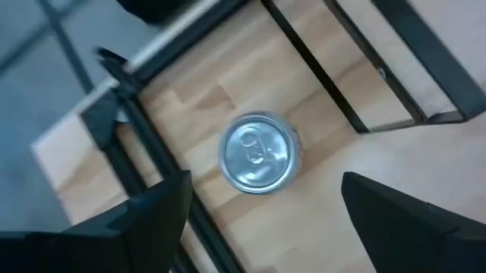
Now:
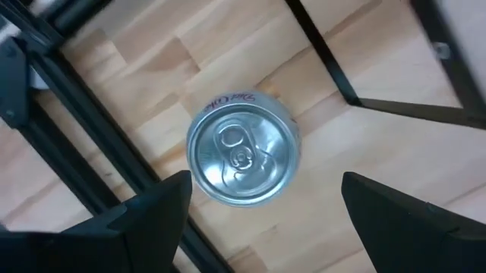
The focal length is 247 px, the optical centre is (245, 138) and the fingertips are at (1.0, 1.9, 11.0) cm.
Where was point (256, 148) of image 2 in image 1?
[265, 148]
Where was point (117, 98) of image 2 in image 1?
[172, 130]
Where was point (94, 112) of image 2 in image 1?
[155, 140]
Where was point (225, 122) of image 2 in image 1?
[244, 129]
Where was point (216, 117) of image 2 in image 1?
[239, 126]
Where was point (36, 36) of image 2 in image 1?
[125, 86]
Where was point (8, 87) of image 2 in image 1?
[103, 119]
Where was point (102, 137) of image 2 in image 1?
[159, 160]
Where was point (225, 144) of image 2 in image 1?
[243, 144]
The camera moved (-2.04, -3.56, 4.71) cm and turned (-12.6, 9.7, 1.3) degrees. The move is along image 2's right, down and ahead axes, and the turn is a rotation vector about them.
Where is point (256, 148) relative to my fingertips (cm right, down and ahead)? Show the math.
Same point in image 1: (265, 148)
Lens distortion: small
With the camera's turn undone = (265, 148) rotated by (12.6, -9.7, -1.3) degrees = (222, 93)
Disparity in y = 93 − 148 = -55 px
Pixels from centre = 93 − 138 = -45 px
Depth = (focal length × move down − pixels from centre × move ahead) ÷ disparity = (247 × (-3.56) − (-45) × 4.71) ÷ (-55) = (-879.32 − (-211.95)) ÷ (-55) = -667.37 ÷ (-55) = 12.1 cm
Right of the camera = (x − centre x) × depth ÷ focal length = (256 − 245) × 12.1 ÷ 247 = 0.5 cm
Down from the camera = (y − centre y) × depth ÷ focal length = (148 − 138) × 12.1 ÷ 247 = 0.5 cm
Offset = (right, down, depth) − fingertips = (0.5, 0.5, 12.1) − (1.0, 1.9, 11.0) = (-0.5, -1.4, 1.1) cm
Would the fingertips close on that exact spot? no
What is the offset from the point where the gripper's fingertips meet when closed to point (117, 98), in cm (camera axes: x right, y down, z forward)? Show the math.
Same point in image 1: (172, 130)
Lens distortion: small
With the camera's turn undone = (172, 130) rotated by (12.6, -9.7, -1.3) degrees = (119, 74)
Disparity in y = 74 − 98 = -24 px
Pixels from centre = 74 − 138 = -64 px
Depth = (focal length × move down − pixels from centre × move ahead) ÷ disparity = (247 × (-3.56) − (-64) × 4.71) ÷ (-24) = (-879.32 − (-301.44)) ÷ (-24) = -577.88 ÷ (-24) = 24.1 cm
Right of the camera = (x − centre x) × depth ÷ focal length = (117 − 245) × 24.1 ÷ 247 = -12.5 cm
Down from the camera = (y − centre y) × depth ÷ focal length = (98 − 138) × 24.1 ÷ 247 = -3.9 cm
Offset = (right, down, depth) − fingertips = (-12.5, -3.9, 24.1) − (1.0, 1.9, 11.0) = (-13.5, -5.8, 13.1) cm
Would the fingertips close on that exact spot? no
